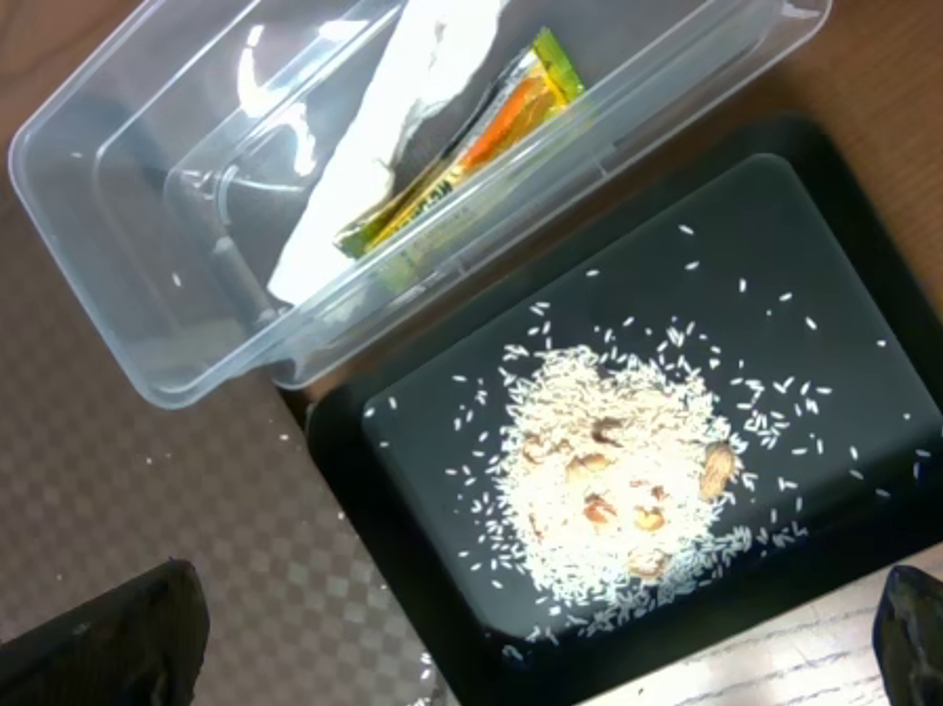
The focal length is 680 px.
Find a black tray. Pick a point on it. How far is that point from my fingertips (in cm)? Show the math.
Where the fingertips would meet: pixel (530, 625), depth ≈ 9.5 cm
Black tray: pixel (759, 213), depth ≈ 30.6 cm
Forward = object depth - fingertip depth = 30.6 - 9.5 = 21.1 cm
Right of the fingertips ≈ 10.3 cm
Down from the fingertips ≈ -10.8 cm
Straight-line distance = sqrt(forward^2 + right^2 + down^2) = sqrt(21.1^2 + 10.3^2 + (-10.8)^2) = 25.8 cm
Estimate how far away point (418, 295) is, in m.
0.348
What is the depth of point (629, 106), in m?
0.283
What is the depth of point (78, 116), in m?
0.278
